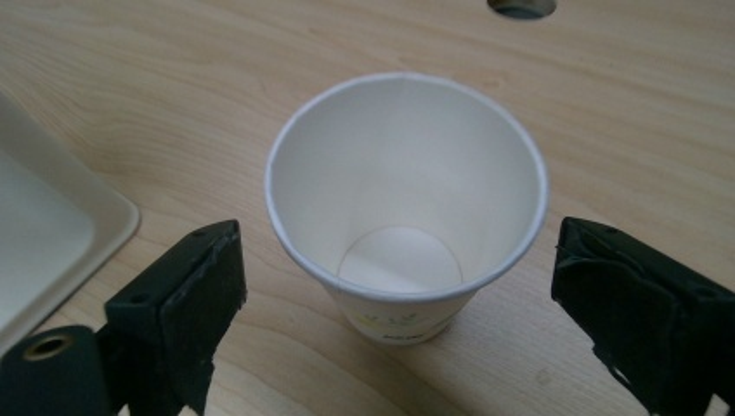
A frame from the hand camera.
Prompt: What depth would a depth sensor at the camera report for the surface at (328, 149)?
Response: Looks like 12 centimeters.

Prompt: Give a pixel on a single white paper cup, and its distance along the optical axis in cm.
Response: (408, 208), 16 centimeters

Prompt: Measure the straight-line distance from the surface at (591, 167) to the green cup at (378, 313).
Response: I can't spot any green cup.

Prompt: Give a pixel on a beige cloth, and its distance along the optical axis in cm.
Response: No beige cloth in view, so I can't say.

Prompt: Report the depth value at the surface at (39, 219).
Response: The depth is 17 centimeters.

